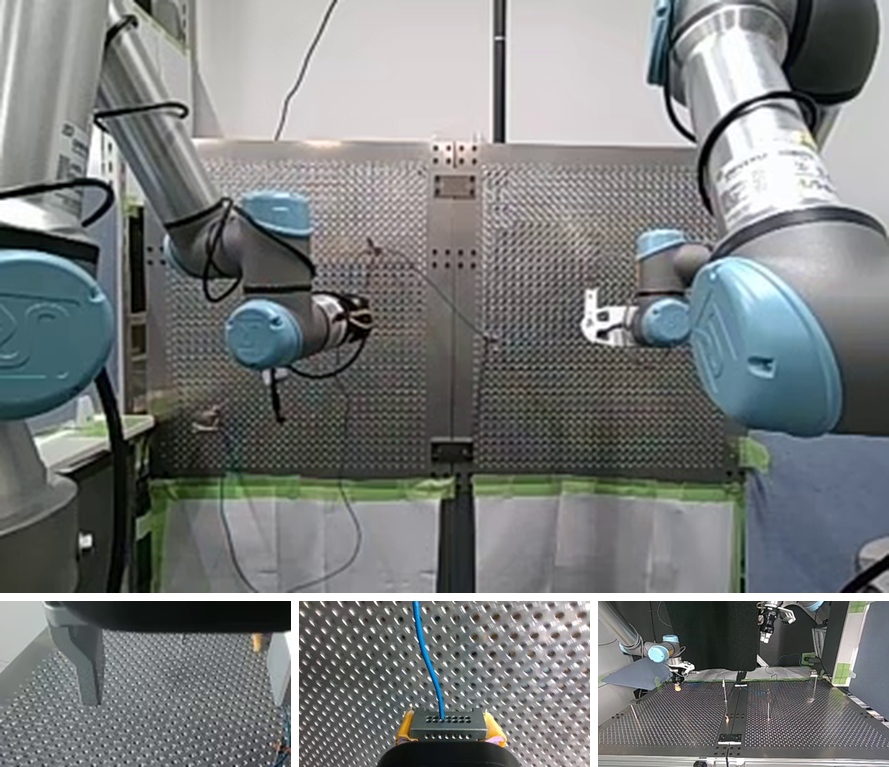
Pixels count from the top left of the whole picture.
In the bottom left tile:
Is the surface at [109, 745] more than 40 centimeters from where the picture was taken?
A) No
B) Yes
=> B
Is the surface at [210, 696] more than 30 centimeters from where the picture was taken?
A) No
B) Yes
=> B
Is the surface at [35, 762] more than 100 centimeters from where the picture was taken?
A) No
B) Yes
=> A
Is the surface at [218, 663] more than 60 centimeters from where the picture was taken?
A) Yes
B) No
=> A
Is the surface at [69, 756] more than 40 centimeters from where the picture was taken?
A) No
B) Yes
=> B
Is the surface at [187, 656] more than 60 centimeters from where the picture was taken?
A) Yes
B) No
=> A
